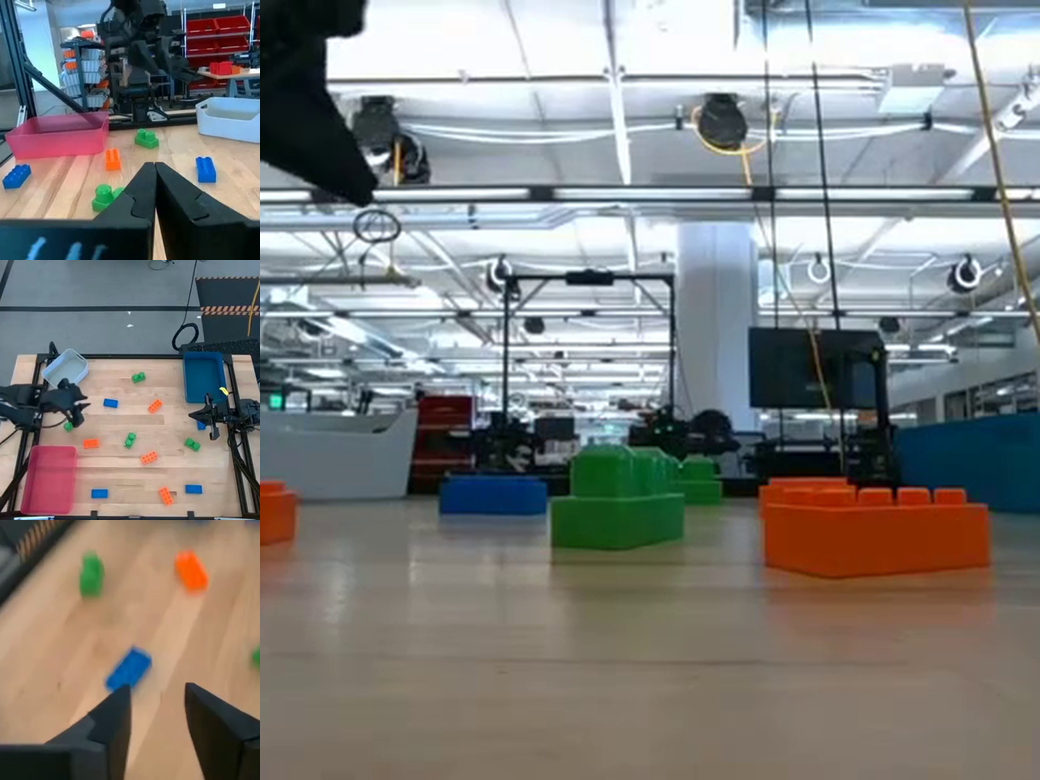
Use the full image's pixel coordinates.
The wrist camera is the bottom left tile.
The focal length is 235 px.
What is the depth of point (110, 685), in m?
0.298
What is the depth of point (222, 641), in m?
0.331
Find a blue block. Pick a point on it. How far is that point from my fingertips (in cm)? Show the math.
Where the fingertips would meet: at (160, 693), depth ≈ 11.0 cm
Blue block: at (128, 667), depth ≈ 30.0 cm
Ahead = object depth − fingertip depth = 30.0 − 11.0 = 19.0 cm
Right of the fingertips ≈ -2.3 cm
Down from the fingertips ≈ 0.1 cm
Distance = √(ahead² + right² + down²) = √(19.0² + (-2.3)² + 0.1²) = 19.1 cm
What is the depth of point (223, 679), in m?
0.306
